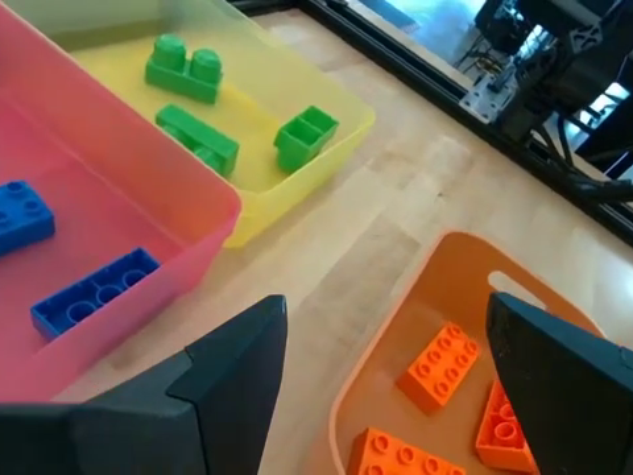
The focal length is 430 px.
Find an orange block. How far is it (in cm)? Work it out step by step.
Location: (430, 380)
Edge pixels: (422, 353), (458, 384)
Span in pixels = sqrt((458 - 422)**2 + (384 - 353)**2) = 48 px
Physical span ~ 3.1 cm
Distance = focal length * physical span / span in pixels = 430 * 3.1 / 48 = 27.8 cm
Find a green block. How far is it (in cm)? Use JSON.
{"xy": [187, 78], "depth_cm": 38.0}
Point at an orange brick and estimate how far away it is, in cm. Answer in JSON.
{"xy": [504, 453], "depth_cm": 25.8}
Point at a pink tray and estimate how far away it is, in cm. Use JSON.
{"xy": [23, 120], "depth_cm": 30.1}
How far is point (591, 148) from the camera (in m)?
0.80
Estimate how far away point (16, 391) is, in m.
0.17
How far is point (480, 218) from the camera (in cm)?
47.2
